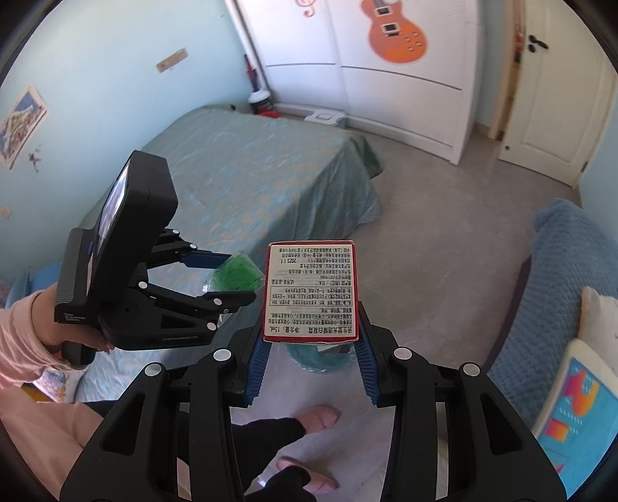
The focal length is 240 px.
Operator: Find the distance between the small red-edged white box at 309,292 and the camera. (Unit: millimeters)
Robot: That's 98mm.
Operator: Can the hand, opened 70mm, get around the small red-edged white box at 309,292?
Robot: Yes
